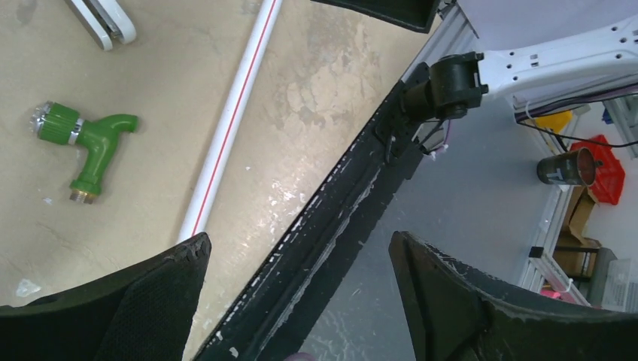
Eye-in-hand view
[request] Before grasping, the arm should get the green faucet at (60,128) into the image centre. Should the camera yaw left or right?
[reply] left
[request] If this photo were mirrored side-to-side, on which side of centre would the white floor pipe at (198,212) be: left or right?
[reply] right
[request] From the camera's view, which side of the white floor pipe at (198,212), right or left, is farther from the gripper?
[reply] left
